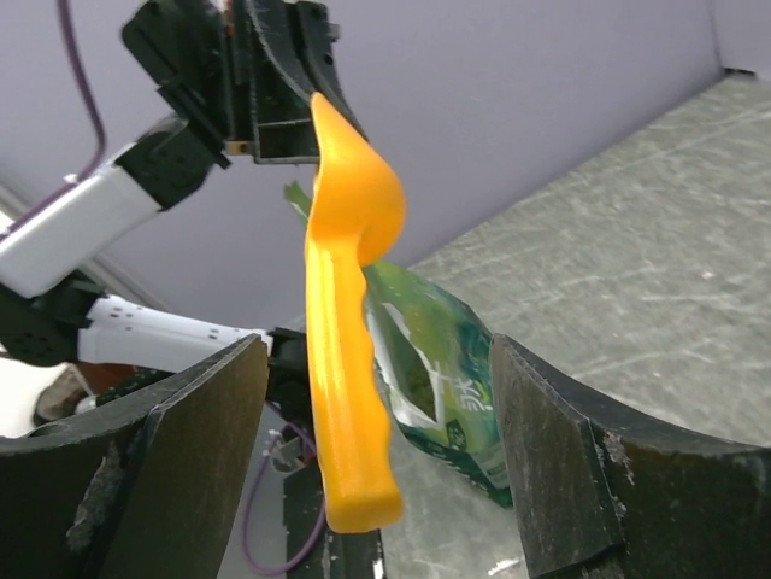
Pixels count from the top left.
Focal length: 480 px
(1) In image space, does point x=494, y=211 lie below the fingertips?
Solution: no
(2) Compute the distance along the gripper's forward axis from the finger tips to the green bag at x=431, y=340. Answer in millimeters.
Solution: about 128 millimeters
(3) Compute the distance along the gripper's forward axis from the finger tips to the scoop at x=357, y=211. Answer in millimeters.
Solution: about 72 millimeters
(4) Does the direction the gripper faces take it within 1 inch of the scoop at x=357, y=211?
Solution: yes
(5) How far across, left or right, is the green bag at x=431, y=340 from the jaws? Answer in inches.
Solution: 1.3 inches right
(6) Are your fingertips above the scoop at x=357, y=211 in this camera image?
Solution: no
